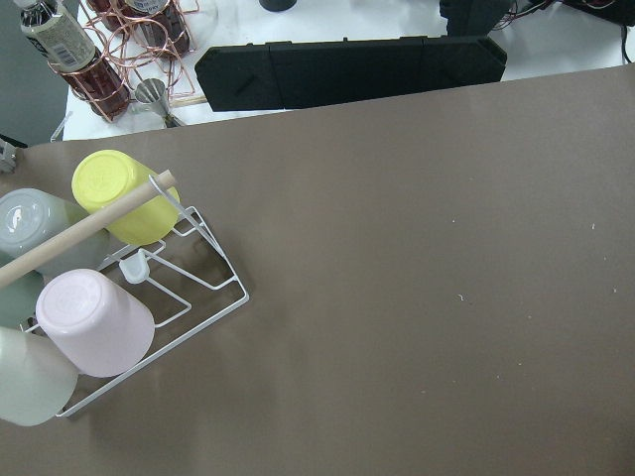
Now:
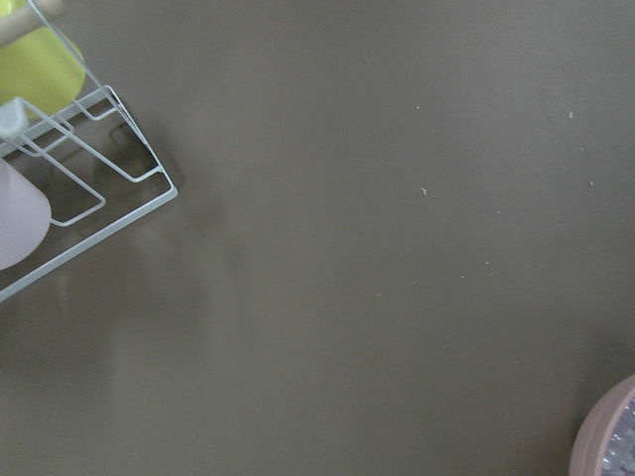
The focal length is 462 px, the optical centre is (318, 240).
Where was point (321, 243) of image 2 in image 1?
[371, 343]
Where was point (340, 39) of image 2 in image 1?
[385, 161]
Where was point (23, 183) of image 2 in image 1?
[137, 308]
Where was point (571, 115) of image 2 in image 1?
[593, 226]
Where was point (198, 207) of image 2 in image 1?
[266, 311]
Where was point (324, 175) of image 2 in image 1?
[373, 282]
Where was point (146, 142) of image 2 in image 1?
[224, 255]
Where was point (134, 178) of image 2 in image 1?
[214, 287]
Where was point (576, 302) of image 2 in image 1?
[604, 402]
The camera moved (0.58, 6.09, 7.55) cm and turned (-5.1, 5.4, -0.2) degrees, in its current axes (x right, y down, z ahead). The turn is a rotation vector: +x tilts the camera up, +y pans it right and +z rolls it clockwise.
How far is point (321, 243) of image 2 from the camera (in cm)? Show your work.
Same point in image 1: (371, 343)
Lens distortion: small
Corrected for the turn = (371, 343) rotated by (5.1, -5.4, 0.2) degrees = (326, 300)
Shift in y = 300 - 243 = 57 px
Pixels from centre = 300 - 240 = 60 px
Depth = (focal length * move down - pixels from centre * move ahead) / shift = (462 * 6.09 - 60 * 7.55) / 57 = (2813.58 - 453) / 57 = 2360.58 / 57 = 41.4 cm
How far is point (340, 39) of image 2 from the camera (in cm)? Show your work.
Same point in image 1: (385, 161)
Lens distortion: small
Corrected for the turn = (385, 161) rotated by (5.1, -5.4, 0.2) degrees = (342, 119)
Shift in y = 119 - 39 = 80 px
Pixels from centre = 119 - 240 = -121 px
Depth = (focal length * move down - pixels from centre * move ahead) / shift = (462 * 6.09 - (-121) * 7.55) / 80 = (2813.58 - (-913.55)) / 80 = 3727.13 / 80 = 46.6 cm
